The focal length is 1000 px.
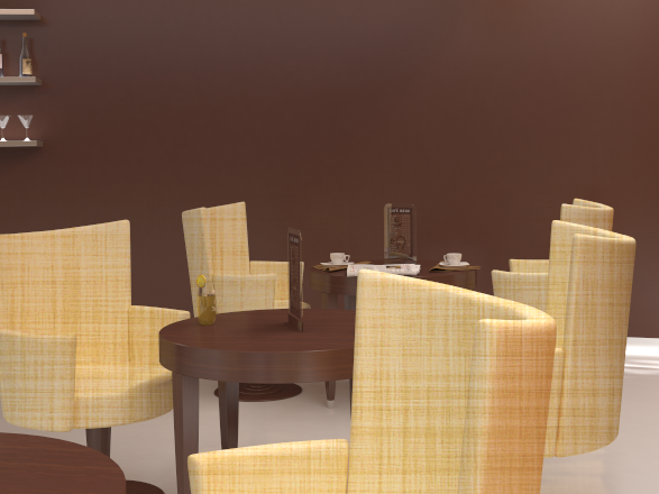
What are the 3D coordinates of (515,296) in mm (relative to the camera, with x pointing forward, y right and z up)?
(4998, 930, -246)

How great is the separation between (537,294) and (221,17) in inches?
122

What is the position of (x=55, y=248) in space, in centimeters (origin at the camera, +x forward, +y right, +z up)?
(391, -107, -1)

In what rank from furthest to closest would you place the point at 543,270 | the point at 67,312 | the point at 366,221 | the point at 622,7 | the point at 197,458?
the point at 366,221 > the point at 622,7 > the point at 543,270 > the point at 67,312 > the point at 197,458

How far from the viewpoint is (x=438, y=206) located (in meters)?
6.62

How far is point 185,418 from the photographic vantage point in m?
3.14

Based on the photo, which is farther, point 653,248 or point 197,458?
point 653,248

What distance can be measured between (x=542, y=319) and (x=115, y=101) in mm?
5684

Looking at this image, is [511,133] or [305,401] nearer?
[305,401]

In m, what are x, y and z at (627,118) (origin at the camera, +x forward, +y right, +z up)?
(6.26, 1.88, 0.81)

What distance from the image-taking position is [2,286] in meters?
3.62

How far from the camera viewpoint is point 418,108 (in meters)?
6.59

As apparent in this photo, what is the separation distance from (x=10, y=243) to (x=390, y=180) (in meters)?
3.38

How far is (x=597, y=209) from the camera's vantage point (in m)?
4.95

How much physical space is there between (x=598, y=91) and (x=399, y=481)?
15.8 feet

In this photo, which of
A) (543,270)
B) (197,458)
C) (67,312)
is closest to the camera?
(197,458)

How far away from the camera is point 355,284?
4874 mm

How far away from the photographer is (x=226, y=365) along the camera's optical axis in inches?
119

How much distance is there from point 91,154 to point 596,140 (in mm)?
3380

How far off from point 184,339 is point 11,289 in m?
0.89

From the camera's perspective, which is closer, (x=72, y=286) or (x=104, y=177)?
(x=72, y=286)

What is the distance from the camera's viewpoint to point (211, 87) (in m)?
6.78

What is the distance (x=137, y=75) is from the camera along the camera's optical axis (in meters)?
6.78
